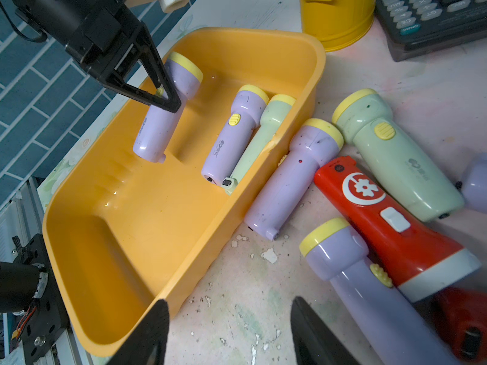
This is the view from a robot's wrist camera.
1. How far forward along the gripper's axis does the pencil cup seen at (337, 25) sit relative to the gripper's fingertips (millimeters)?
257 mm.
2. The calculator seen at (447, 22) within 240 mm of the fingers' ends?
No.
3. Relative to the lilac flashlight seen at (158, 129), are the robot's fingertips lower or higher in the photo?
Lower.
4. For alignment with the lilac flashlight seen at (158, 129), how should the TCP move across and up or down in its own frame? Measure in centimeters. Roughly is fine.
8 cm to the left, then 4 cm up.
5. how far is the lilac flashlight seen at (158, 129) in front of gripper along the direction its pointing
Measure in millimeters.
189 mm.
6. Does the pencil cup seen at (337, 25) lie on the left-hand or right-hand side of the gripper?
Right.
